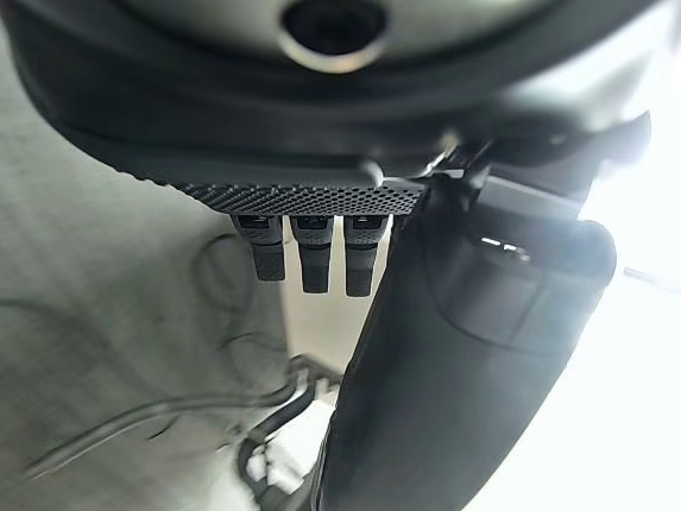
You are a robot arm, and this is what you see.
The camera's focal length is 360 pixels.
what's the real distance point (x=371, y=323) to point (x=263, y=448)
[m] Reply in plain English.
The real-world distance between point (x=371, y=323) and point (x=263, y=448) is approximately 0.768 meters.
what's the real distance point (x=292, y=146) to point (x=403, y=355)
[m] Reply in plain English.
The real-world distance between point (x=292, y=146) and point (x=403, y=355) is approximately 0.039 meters.
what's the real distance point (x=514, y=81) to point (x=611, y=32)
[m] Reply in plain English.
The real-world distance between point (x=514, y=81) and point (x=611, y=32) is approximately 0.011 meters.
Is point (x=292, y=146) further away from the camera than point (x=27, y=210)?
no
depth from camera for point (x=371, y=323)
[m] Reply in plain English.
The estimated depth of point (x=371, y=323) from the camera is 0.067 meters.
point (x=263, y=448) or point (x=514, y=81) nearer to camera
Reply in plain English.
Weighing point (x=263, y=448) against point (x=514, y=81) for camera distance, the nearer is point (x=514, y=81).
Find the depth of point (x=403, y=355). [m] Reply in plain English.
The camera's distance to point (x=403, y=355) comes out to 0.061 meters.
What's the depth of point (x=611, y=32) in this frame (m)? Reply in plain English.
Seen from the camera, point (x=611, y=32) lies at a depth of 0.042 meters.
